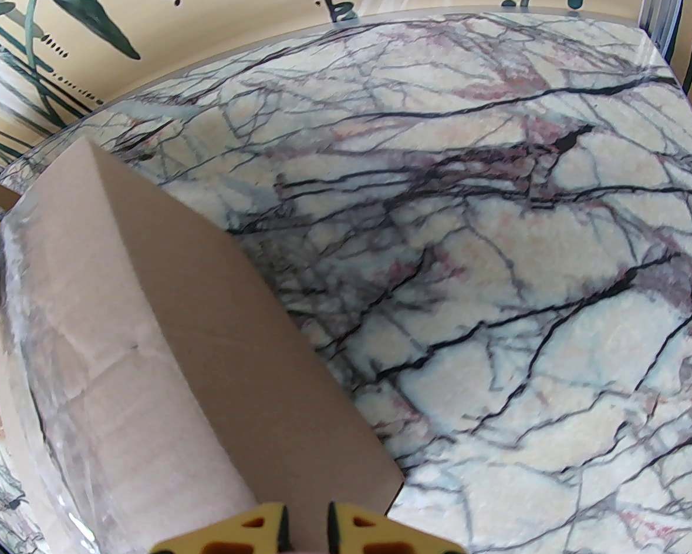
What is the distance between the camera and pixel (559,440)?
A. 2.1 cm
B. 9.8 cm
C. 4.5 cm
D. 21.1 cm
D. 21.1 cm
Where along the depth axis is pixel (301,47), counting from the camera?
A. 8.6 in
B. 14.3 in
B. 14.3 in
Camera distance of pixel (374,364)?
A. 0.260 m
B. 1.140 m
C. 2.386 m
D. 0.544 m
A. 0.260 m
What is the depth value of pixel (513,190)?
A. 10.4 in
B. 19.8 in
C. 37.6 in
A. 10.4 in
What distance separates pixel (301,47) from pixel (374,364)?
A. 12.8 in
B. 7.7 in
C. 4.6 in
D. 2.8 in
A. 12.8 in
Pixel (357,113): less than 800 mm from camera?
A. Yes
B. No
A. Yes
